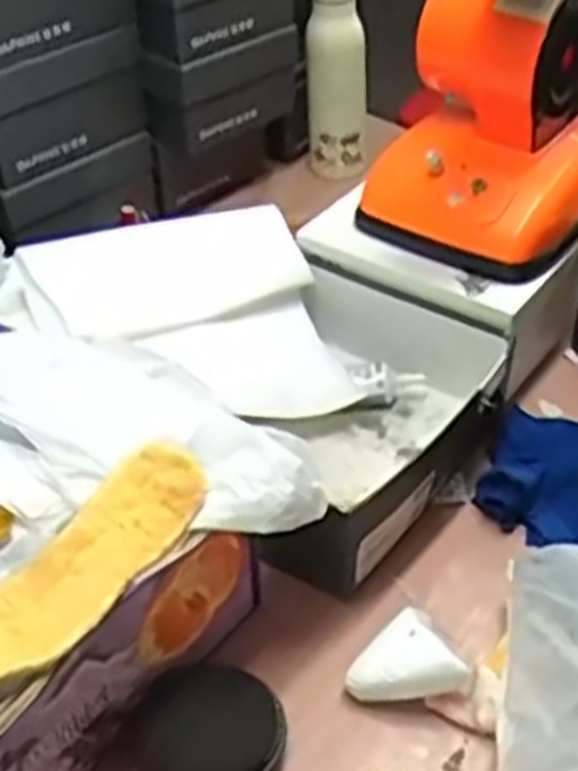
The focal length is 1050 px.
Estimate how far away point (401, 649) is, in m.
0.708
